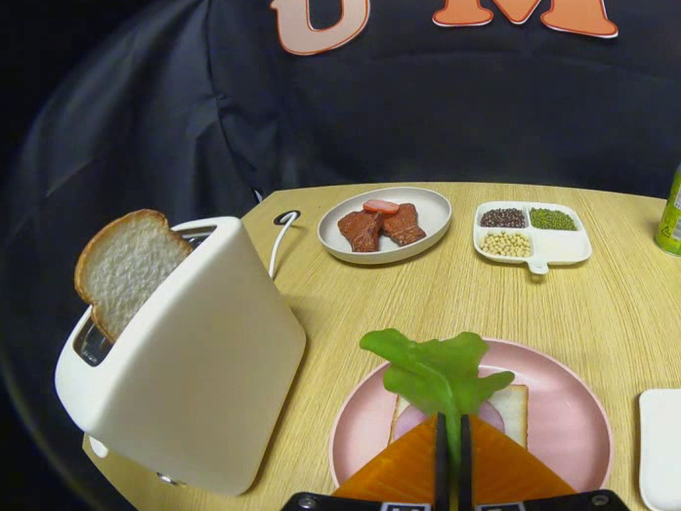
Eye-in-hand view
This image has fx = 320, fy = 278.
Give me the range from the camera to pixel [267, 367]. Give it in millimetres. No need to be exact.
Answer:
It's roughly 242 millimeters from the lens.
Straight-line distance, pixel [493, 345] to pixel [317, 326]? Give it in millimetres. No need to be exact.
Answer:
About 194 millimeters apart.
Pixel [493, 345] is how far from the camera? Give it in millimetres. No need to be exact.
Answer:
About 229 millimeters from the camera.
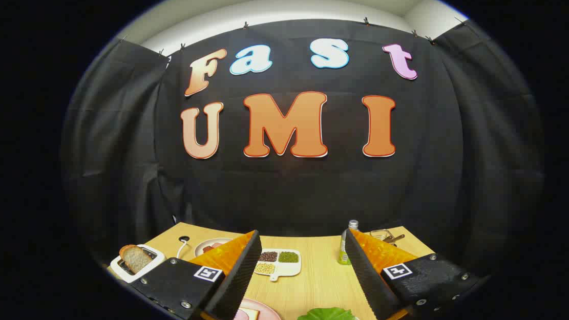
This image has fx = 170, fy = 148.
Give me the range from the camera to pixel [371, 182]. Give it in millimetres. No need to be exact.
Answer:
It's roughly 651 millimeters from the lens.
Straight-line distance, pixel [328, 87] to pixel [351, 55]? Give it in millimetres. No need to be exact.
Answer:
About 247 millimeters apart.
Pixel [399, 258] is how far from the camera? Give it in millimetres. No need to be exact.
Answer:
About 70 millimeters from the camera.
